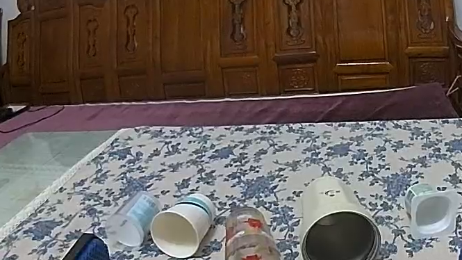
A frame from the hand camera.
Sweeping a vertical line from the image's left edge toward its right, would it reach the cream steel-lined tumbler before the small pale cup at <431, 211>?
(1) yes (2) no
(1)

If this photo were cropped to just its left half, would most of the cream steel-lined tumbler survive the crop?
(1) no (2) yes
(1)

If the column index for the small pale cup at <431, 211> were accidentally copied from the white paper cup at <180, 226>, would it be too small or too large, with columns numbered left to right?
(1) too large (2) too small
(2)

